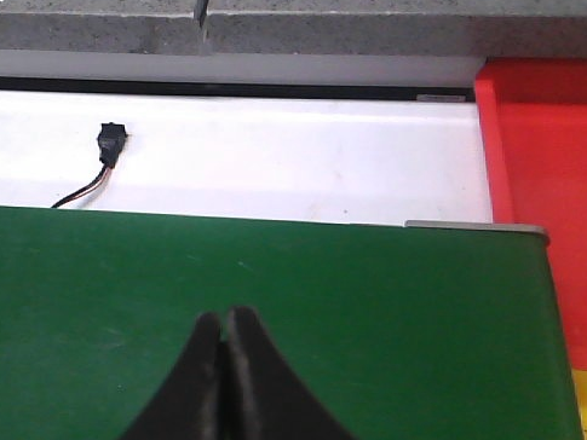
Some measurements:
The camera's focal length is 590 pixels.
Q1. I need the approach-axis distance from the fingertips to the small black plug. In cm, please.
A1. Approx. 39.2 cm.

Q2. lateral offset of the small black plug from the gripper fingers in cm?
A2. Looks like 9.8 cm to the left.

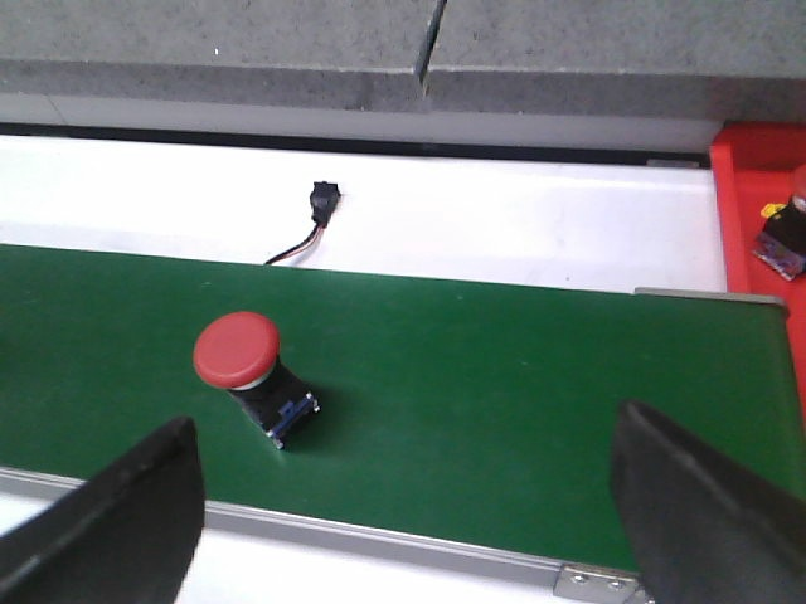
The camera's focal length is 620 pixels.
Q3. I need the approach-axis distance from the fingertips to the red button at (x=236, y=351). In cm, please.
A3. Approx. 14.0 cm.

Q4. lateral offset of the red tray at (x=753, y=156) from the gripper fingers in cm?
A4. Looks like 25.4 cm to the right.

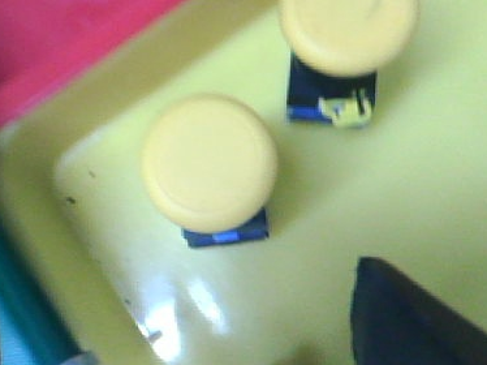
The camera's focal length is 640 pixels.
Q5. I need the approach-axis distance from the fingertips to the yellow tray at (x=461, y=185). In cm, please.
A5. Approx. 11.8 cm.

Q6. lateral offset of the yellow tray from the gripper fingers in cm?
A6. Looks like 10.4 cm to the right.

